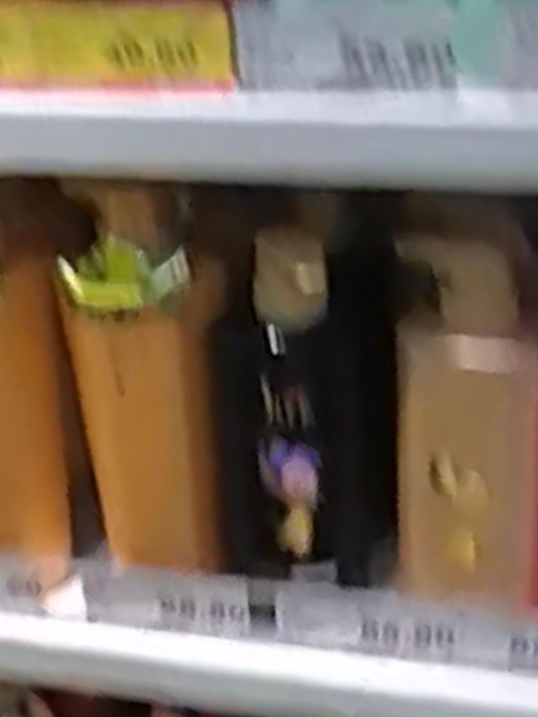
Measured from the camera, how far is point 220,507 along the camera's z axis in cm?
65.3

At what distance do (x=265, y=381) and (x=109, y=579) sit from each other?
6.03 inches

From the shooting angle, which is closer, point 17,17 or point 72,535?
point 17,17

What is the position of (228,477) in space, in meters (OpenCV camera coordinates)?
(-0.021, 0.060, 0.645)

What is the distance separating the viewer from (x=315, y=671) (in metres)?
0.668

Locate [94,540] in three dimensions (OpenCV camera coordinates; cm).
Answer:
(-9.6, 9.8, 69.4)

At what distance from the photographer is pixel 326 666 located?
670mm

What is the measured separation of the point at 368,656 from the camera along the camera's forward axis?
0.664m

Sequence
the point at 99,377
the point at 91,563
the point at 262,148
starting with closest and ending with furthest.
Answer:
the point at 262,148 < the point at 99,377 < the point at 91,563

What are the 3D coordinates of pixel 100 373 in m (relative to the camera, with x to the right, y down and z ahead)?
(-0.084, 0.007, 0.618)

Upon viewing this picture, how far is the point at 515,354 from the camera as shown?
0.565m

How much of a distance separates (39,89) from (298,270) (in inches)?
5.63

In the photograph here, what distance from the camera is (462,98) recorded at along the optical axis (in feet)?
1.658

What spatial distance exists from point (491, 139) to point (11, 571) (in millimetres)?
375

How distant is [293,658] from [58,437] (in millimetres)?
169

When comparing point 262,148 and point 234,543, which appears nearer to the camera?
point 262,148

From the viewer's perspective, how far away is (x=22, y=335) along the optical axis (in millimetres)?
646

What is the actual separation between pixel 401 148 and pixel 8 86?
6.99 inches

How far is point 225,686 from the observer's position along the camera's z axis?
2.230 ft

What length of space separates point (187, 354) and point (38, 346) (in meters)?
0.089

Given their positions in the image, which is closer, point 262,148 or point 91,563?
point 262,148

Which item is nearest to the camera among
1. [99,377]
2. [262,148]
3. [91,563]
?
[262,148]

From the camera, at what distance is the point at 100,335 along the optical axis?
23.76 inches
